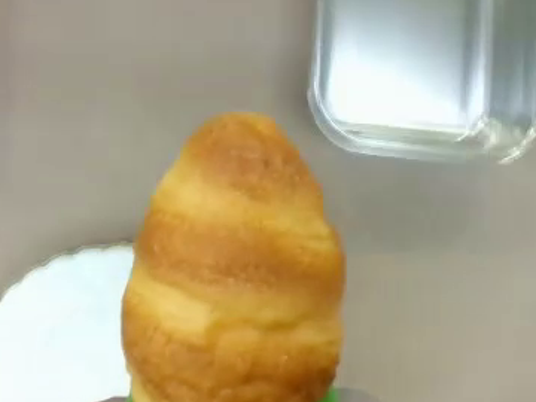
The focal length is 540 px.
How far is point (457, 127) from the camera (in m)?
0.29
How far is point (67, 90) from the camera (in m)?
0.31
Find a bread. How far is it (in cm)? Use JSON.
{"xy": [231, 332], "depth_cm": 9.6}
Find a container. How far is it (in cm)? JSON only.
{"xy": [428, 61], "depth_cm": 29.2}
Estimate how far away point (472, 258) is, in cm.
31.0
